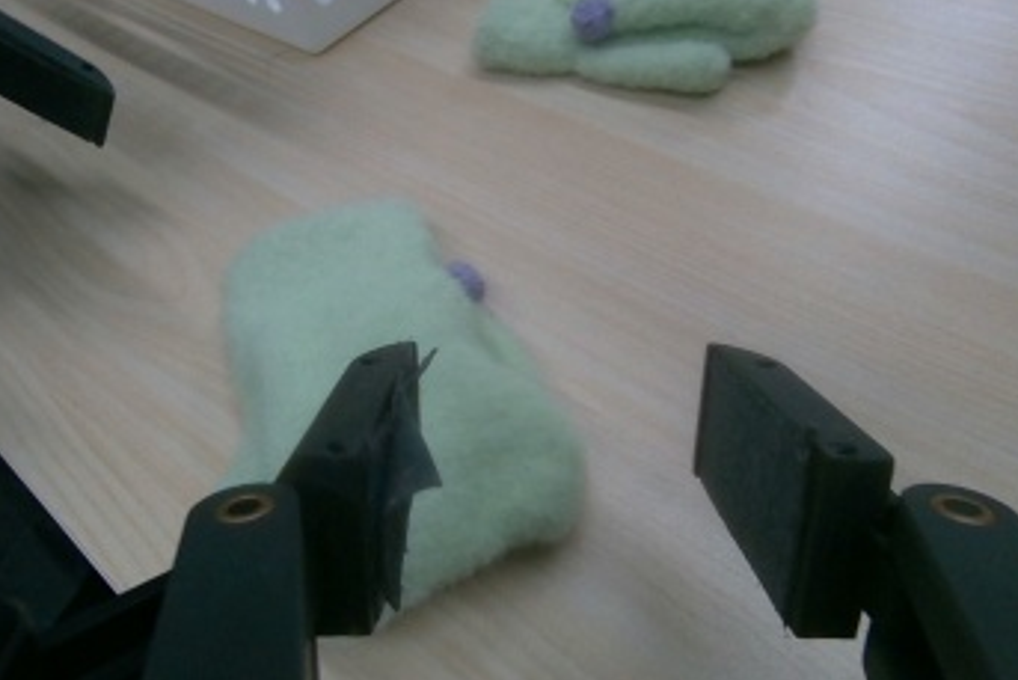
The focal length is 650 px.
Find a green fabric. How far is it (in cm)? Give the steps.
Position in the image: (687, 31)
Endpoints: (476, 43), (793, 43)
Span in pixels = 793 - 476 = 317 px
Actual span ~ 10.9 cm
Depth = focal length * actual span / span in pixels = 650 * 10.9 / 317 = 22.4 cm
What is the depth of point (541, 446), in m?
0.13
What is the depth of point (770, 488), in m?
0.08
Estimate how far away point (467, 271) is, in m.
0.17
